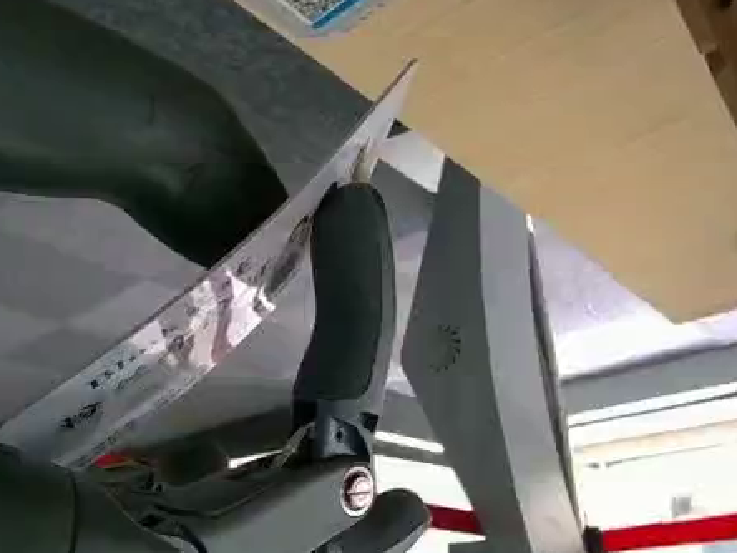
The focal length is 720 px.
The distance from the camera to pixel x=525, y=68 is 0.318 metres.
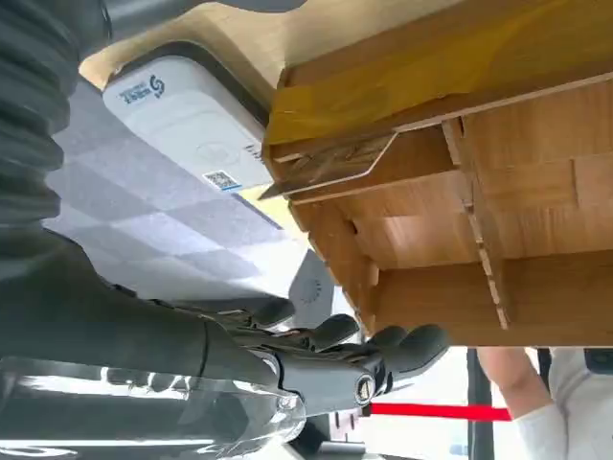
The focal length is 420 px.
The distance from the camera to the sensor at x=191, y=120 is 0.276 metres.
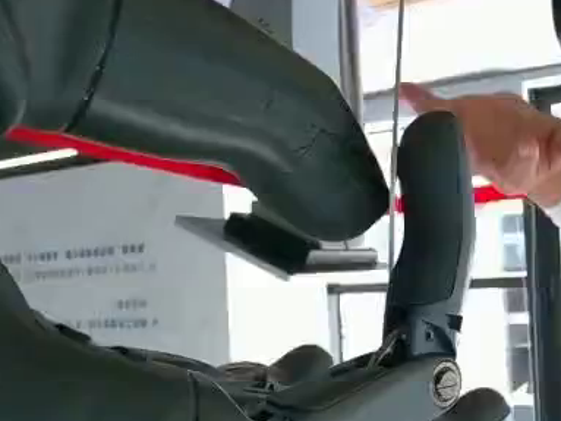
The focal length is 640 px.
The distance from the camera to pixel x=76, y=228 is 4.098 metres.
